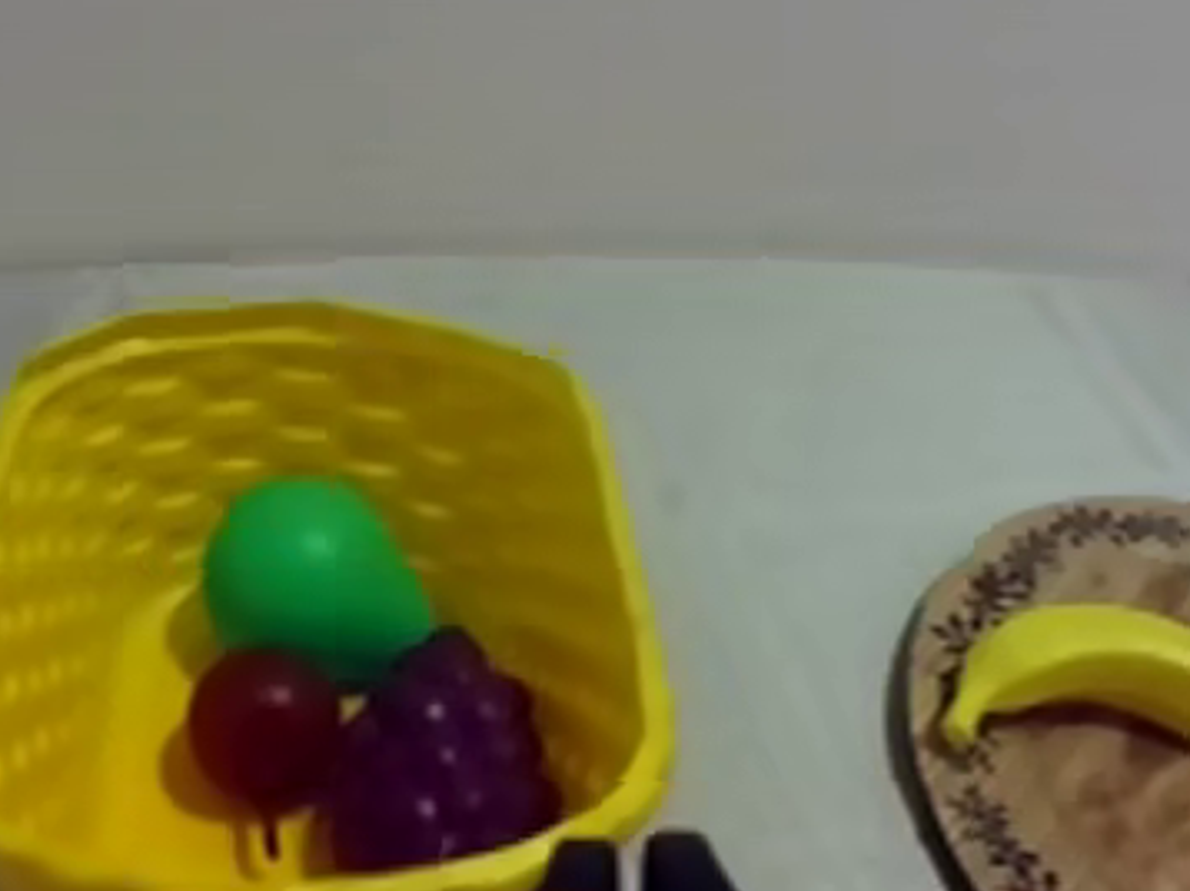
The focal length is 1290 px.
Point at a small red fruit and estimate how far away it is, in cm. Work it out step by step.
Location: (260, 726)
Edges: (230, 807), (291, 656)
Size in pixels = √((291 − 230)² + (807 − 656)²) = 163 px
Real size ≈ 4.9 cm
Depth = focal length × real size ÷ size in pixels = 1290 × 4.9 ÷ 163 = 38.8 cm
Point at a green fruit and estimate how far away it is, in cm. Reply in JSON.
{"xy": [310, 570], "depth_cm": 39.7}
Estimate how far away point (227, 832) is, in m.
0.372
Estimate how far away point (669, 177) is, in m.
0.666
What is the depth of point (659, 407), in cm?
54.4
